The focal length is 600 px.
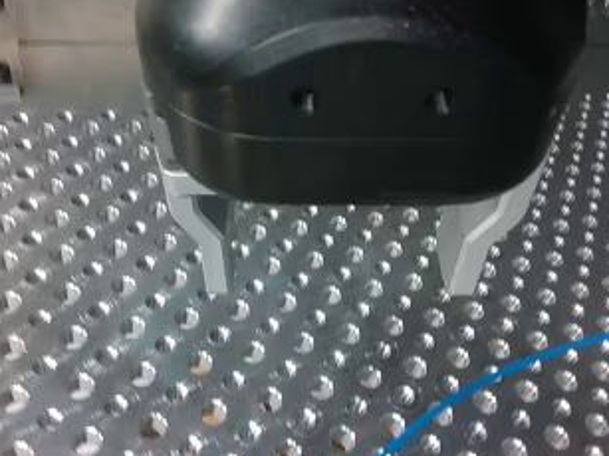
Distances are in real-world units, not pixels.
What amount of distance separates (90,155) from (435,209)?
0.551ft

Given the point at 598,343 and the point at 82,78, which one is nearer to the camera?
the point at 598,343

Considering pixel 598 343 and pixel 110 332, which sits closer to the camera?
pixel 110 332

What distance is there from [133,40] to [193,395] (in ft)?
0.771

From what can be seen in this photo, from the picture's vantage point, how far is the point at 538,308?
268 mm

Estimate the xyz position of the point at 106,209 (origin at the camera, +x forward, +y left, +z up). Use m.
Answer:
(0.258, 0.085, 0.008)

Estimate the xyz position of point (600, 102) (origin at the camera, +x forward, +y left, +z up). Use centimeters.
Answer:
(42.2, -20.3, 8.7)

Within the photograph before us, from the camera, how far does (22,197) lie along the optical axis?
25.3 centimetres

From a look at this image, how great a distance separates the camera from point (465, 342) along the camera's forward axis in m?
0.246

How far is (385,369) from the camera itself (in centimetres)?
22.8

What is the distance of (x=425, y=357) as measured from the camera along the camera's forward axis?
23.6 cm

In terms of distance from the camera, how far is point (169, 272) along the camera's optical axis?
9.45 inches

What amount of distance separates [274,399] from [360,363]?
37mm

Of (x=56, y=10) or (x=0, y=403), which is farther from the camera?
(x=56, y=10)

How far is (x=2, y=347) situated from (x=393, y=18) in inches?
7.26

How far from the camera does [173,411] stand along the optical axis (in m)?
0.198

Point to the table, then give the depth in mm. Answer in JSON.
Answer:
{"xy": [18, 288], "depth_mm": 220}

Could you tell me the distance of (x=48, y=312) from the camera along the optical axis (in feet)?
0.708
